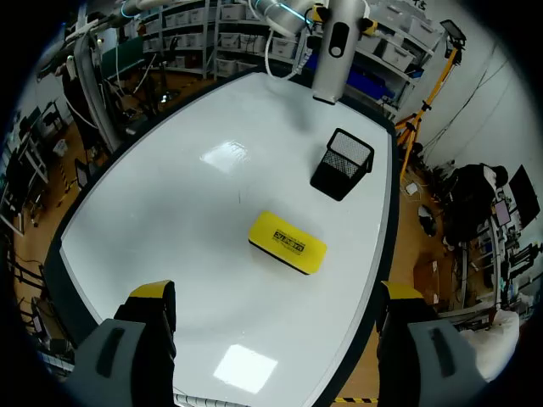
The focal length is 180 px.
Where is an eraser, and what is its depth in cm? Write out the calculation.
Location: (288, 242)
Endpoints: (253, 223), (322, 263)
Size in the image = √((322 - 253)² + (263 - 223)²) = 80 px
True size ≈ 11.1 cm
Distance = focal length × true size / size in the image = 180 × 11.1 / 80 = 25.0 cm
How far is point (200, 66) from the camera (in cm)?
194.0
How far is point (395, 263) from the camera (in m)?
1.16
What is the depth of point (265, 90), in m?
0.50
